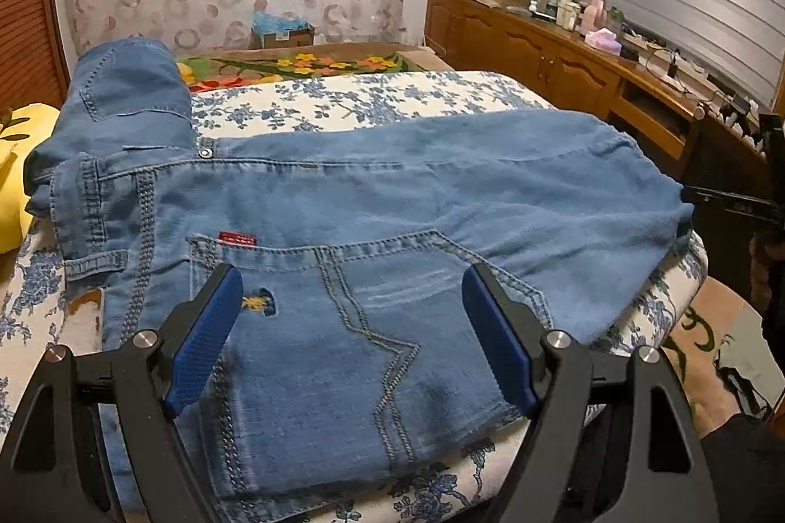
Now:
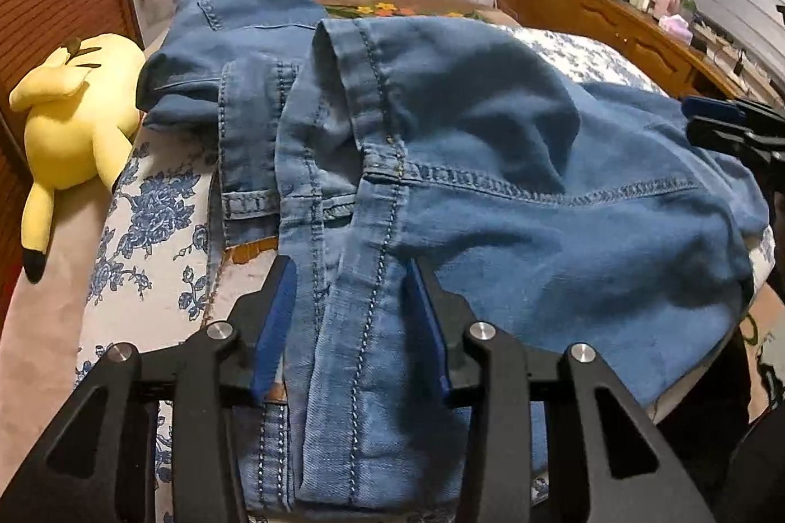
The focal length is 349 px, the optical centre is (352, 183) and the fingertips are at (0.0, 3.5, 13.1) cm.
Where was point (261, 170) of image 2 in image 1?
[82, 242]
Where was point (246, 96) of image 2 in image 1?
[66, 187]
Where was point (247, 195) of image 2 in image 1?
[75, 262]
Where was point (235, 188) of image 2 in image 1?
[69, 257]
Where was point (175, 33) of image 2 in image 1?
[62, 121]
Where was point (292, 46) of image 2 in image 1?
[140, 133]
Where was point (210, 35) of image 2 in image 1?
[81, 126]
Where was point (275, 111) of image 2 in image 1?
[84, 197]
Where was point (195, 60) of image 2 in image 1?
[59, 154]
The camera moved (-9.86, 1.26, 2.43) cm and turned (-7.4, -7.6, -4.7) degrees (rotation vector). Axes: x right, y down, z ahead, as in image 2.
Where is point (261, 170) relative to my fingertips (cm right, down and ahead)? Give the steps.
In image 1: (82, 242)
Lens distortion: too large to triangulate
Depth by eye ≈ 14.8 cm
Right of the camera = (x − centre x) × depth / focal length = (261 − 352) × 14.8 / 349 = -3.9 cm
Down from the camera = (y − centre y) × depth / focal length = (170 − 183) × 14.8 / 349 = -0.6 cm
From the fingertips = (right, down, depth) − fingertips = (-3.9, -0.6, 14.8) − (0.0, 3.5, 13.1) = (-3.9, -4.1, 1.7) cm
Between the fingers? no
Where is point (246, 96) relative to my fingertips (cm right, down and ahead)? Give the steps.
In image 1: (66, 187)
Lens distortion: too large to triangulate
Depth by eye ≈ 14.8 cm
Right of the camera ≈ -4.7 cm
Down from the camera ≈ -3.9 cm
From the fingertips = (right, down, depth) − fingertips = (-4.7, -3.9, 14.8) − (0.0, 3.5, 13.1) = (-4.7, -7.4, 1.7) cm
Between the fingers? no
